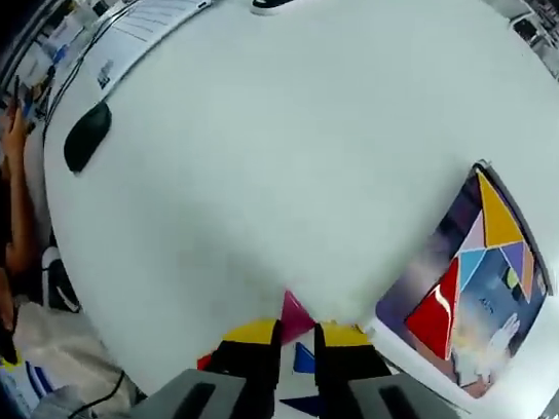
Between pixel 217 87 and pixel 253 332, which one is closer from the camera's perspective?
pixel 253 332

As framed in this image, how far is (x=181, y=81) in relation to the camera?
185 mm

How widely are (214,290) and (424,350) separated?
16.8cm

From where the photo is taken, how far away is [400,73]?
0.508 ft

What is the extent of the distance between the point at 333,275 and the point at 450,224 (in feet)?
0.309

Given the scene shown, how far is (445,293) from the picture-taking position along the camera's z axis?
111 millimetres

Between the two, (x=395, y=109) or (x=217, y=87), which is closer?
(x=395, y=109)

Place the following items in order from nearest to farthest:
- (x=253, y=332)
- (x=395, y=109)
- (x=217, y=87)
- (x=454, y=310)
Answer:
(x=253, y=332)
(x=454, y=310)
(x=395, y=109)
(x=217, y=87)

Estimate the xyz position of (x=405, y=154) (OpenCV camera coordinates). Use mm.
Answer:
(98, -45, 146)

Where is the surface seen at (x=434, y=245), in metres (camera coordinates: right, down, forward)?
(0.104, 0.024, 0.118)

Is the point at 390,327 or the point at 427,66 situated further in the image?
the point at 427,66

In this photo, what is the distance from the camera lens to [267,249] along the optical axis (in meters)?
0.152

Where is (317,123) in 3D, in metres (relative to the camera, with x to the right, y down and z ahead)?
(0.028, -0.067, 0.158)

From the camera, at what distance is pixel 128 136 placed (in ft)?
0.612

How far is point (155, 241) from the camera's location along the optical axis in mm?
166

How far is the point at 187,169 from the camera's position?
0.552 ft

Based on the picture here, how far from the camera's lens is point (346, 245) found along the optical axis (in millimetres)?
144

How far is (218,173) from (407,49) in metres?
0.237

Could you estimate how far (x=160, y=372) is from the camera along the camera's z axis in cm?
15.1

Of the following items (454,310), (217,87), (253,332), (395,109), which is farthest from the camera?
(217,87)

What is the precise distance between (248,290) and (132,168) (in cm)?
16.4

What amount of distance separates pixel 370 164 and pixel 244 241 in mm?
109

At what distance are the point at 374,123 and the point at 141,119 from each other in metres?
0.231
